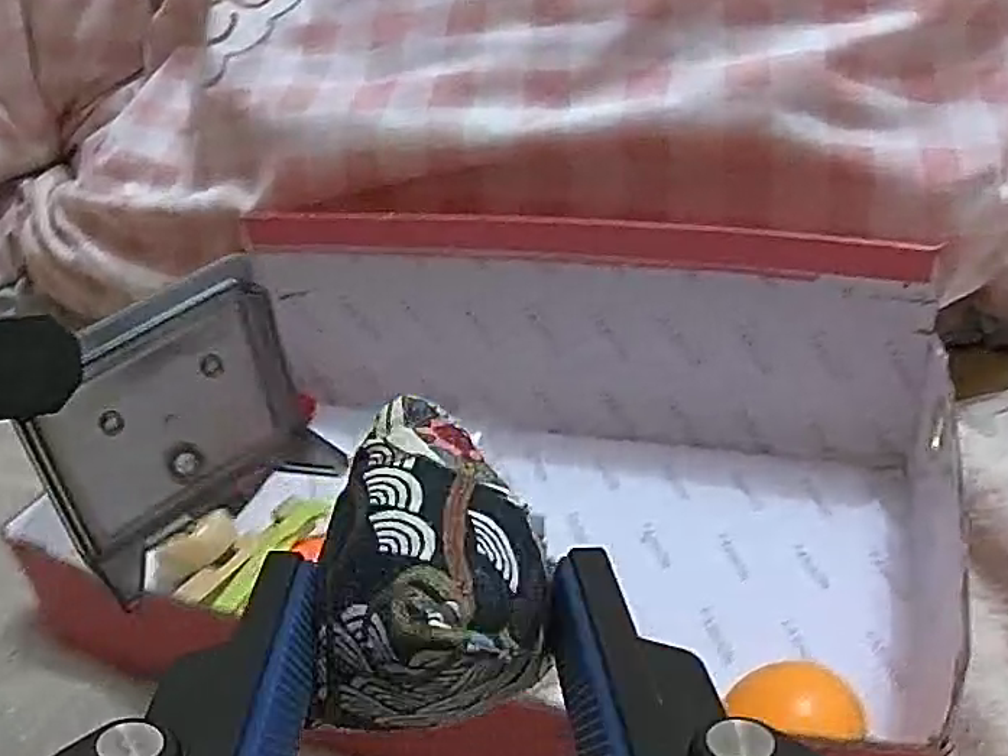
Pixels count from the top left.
**Question:** With two side-by-side cameras at this spot, which would have the bigger pixel offset between views: the orange ball at <791, 703> or the dark blue wave-patterned fabric pouch at <434, 606>?
**Answer:** the dark blue wave-patterned fabric pouch

**Question:** With the photo rotated by one half turn, is the orange ball at <791, 703> to the left or right of the dark blue wave-patterned fabric pouch at <434, 606>?
**Answer:** left

**Question:** Applying a synthetic depth-of-field filter focused right near the lens, which would lose more detail, the dark blue wave-patterned fabric pouch at <434, 606> or the orange ball at <791, 703>?
**Answer:** the orange ball

**Question:** Moving from the dark blue wave-patterned fabric pouch at <434, 606> to the orange ball at <791, 703>, does the horizontal pixel coordinate increase?
**Answer:** yes

